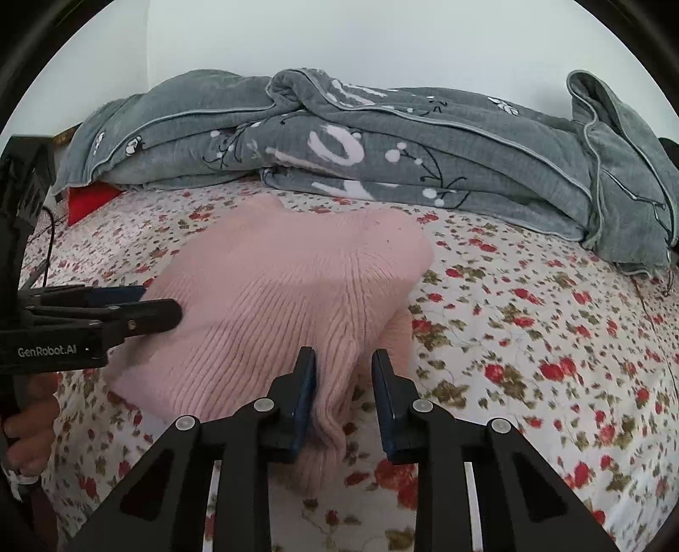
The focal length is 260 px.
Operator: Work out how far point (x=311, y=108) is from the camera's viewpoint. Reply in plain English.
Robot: It's about 386 mm away.
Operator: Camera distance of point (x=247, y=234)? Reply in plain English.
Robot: Estimated at 222 mm.
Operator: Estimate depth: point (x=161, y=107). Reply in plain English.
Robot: About 380 mm.
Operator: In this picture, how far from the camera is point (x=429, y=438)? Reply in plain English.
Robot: 63 mm, roughly.
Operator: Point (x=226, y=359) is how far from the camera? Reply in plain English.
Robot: Maybe 118 mm.
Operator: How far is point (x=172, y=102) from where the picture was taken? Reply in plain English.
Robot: Somewhere near 383 mm.
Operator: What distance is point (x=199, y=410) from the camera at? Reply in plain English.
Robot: The depth is 96 mm.
